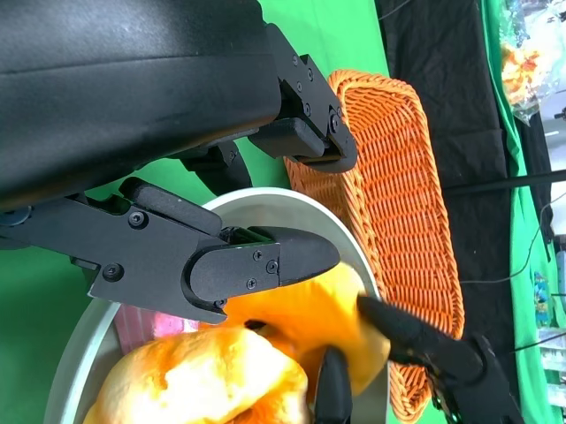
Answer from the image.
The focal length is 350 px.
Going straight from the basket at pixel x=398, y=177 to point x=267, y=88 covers 35.8cm.
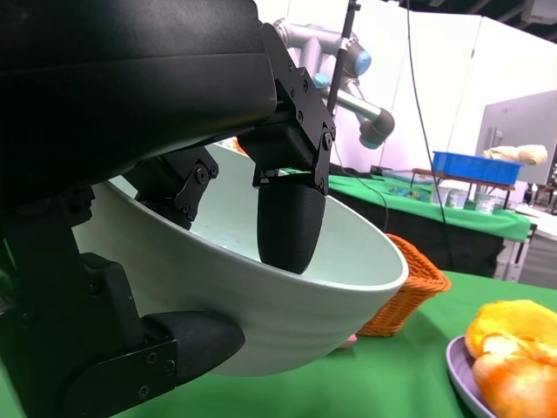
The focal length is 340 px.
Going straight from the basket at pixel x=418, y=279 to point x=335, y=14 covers 204.0cm.
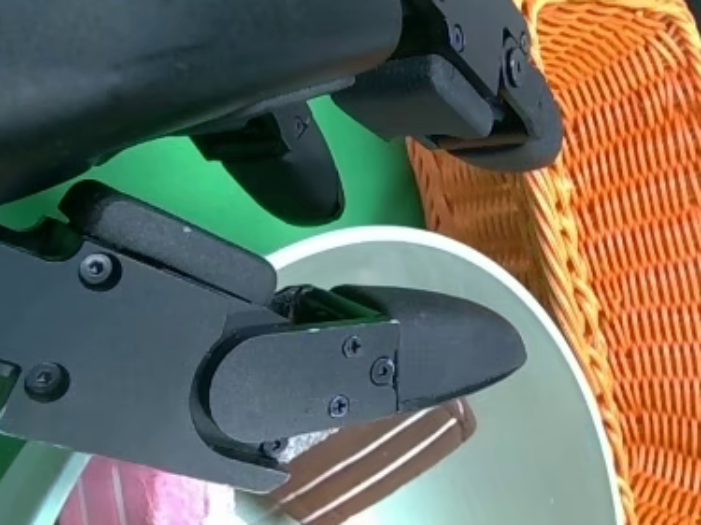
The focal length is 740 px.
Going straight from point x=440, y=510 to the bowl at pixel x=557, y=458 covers 5.1cm.
